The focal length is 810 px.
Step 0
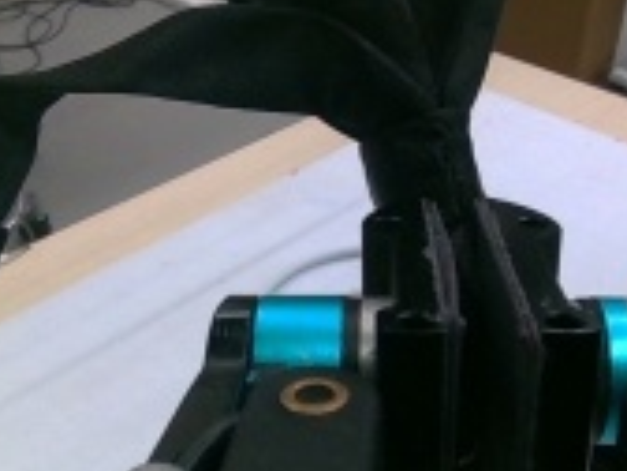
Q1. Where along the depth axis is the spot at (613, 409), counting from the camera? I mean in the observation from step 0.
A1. 0.079 m

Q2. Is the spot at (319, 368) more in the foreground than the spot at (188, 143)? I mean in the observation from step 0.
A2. Yes

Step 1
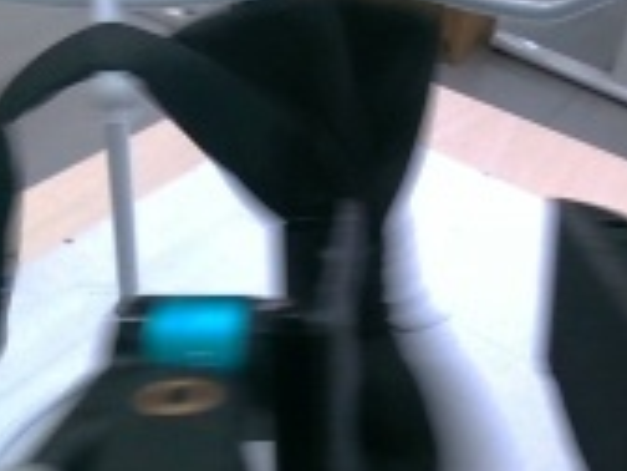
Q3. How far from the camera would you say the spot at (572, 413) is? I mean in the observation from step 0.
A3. 0.079 m

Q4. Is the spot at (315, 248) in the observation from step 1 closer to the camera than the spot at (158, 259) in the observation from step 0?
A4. Yes

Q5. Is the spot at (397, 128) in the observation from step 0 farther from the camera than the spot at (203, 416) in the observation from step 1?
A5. Yes

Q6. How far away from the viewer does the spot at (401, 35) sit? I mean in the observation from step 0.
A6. 0.096 m

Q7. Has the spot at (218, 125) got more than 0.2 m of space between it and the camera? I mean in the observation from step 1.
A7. No

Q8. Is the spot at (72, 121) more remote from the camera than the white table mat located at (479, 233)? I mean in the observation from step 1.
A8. Yes

